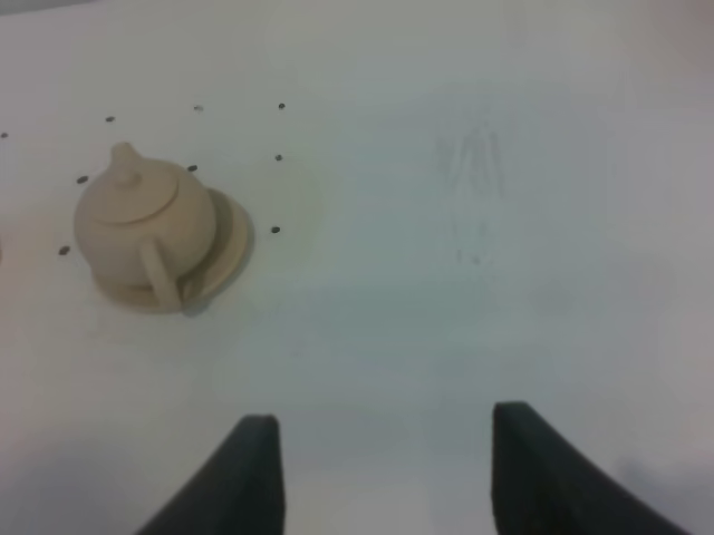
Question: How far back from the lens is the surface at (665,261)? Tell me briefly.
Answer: The surface at (665,261) lies at roughly 42.3 centimeters from the camera.

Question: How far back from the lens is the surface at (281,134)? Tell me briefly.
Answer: The surface at (281,134) lies at roughly 55.9 centimeters from the camera.

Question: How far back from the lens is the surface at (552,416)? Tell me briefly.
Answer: The surface at (552,416) lies at roughly 37.5 centimeters from the camera.

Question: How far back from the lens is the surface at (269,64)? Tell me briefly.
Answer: The surface at (269,64) lies at roughly 61.9 centimeters from the camera.

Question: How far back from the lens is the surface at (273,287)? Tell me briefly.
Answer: The surface at (273,287) lies at roughly 46.9 centimeters from the camera.

